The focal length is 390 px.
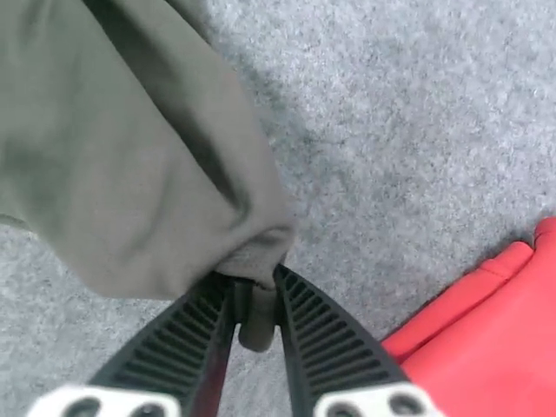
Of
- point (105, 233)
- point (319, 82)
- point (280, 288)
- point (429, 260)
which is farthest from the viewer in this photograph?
point (429, 260)

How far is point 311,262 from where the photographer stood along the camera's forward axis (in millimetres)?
211

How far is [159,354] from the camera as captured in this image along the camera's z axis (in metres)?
0.087

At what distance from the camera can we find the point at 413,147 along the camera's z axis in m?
0.225

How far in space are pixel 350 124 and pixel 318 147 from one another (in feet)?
0.074

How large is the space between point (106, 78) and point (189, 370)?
0.115 metres

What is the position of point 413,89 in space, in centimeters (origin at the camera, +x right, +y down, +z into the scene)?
(7.1, -6.8, 22.2)

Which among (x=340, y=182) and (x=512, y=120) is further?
(x=512, y=120)

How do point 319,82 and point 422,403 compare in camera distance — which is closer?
point 422,403

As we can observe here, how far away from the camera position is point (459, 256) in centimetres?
24.0

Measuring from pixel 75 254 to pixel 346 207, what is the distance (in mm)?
131

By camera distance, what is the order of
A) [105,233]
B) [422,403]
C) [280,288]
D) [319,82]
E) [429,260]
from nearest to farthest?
[422,403], [280,288], [105,233], [319,82], [429,260]

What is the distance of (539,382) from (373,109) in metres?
0.194

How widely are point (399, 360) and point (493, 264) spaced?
3.05 inches

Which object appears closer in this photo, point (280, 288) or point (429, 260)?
point (280, 288)

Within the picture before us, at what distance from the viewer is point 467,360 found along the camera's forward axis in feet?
0.710

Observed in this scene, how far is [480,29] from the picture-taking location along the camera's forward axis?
23.4 centimetres

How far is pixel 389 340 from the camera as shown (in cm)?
22.6

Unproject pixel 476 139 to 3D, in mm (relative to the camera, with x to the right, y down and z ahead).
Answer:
(115, -42, 238)

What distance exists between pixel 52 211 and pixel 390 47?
183 mm

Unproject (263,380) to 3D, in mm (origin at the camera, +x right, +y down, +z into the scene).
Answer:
(-13, 93, 211)

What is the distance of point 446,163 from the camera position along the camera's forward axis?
233 millimetres

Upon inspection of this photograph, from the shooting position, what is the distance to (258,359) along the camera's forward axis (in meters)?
0.209
